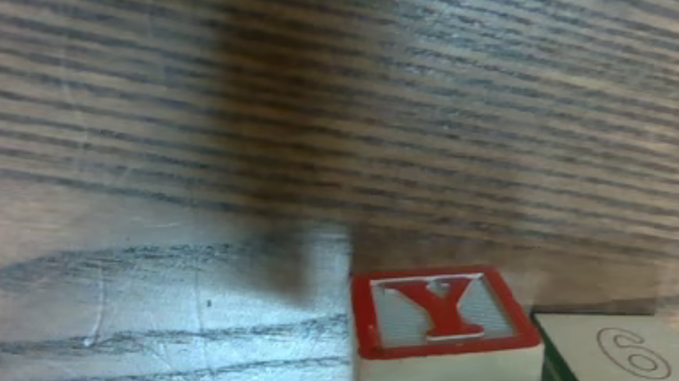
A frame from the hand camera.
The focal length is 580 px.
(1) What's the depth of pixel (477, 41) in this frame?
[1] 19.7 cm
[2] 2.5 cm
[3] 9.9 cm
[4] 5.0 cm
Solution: 3
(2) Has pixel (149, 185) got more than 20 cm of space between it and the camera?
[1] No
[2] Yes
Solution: 1
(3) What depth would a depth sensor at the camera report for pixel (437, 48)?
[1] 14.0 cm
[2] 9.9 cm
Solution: 2
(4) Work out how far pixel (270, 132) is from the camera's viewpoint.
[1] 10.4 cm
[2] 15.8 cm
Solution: 1
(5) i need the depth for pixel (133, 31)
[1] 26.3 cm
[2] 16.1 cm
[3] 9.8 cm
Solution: 3
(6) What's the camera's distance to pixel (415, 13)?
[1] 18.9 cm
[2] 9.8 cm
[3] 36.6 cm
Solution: 2
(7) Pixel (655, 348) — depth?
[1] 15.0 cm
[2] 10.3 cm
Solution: 2
